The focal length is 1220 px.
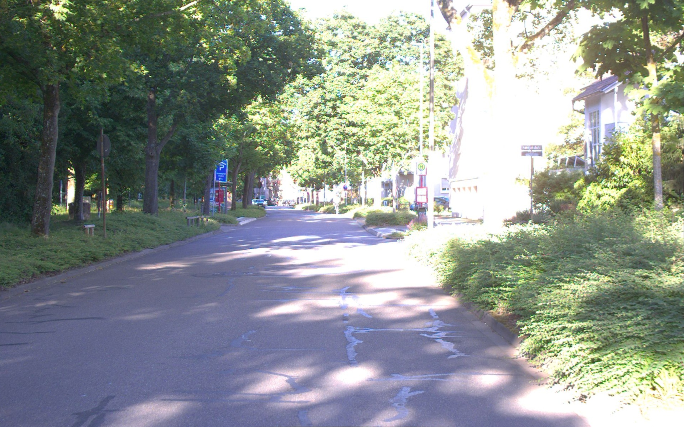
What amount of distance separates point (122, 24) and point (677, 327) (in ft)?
71.6

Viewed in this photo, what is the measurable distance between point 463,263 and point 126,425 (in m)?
12.8

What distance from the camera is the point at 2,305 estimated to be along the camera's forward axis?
18.3m

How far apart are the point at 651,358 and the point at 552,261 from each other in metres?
4.27

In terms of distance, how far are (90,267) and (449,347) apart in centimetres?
1460

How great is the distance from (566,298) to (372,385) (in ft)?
6.51

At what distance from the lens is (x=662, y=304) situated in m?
9.47

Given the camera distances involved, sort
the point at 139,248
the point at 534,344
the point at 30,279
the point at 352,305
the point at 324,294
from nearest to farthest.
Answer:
1. the point at 534,344
2. the point at 352,305
3. the point at 324,294
4. the point at 30,279
5. the point at 139,248

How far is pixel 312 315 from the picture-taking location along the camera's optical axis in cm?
1588

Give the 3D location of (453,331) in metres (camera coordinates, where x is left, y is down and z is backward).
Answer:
(-1.33, 1.42, -14.27)

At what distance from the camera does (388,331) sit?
14123 millimetres

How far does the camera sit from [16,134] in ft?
154

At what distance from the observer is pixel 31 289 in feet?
66.9

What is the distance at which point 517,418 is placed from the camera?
8.66 metres

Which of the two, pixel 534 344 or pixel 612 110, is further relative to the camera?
pixel 612 110

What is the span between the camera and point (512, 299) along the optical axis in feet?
47.7

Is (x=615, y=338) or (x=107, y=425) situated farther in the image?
(x=615, y=338)

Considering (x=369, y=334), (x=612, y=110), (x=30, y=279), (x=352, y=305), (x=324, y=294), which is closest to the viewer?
(x=369, y=334)

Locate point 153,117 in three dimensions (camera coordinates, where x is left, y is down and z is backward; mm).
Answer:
(7885, -3861, -51677)

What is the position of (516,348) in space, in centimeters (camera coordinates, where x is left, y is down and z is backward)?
(-185, 145, -1276)

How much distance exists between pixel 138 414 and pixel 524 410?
2.81 meters

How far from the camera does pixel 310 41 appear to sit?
4363 cm

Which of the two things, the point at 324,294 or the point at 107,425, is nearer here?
the point at 107,425
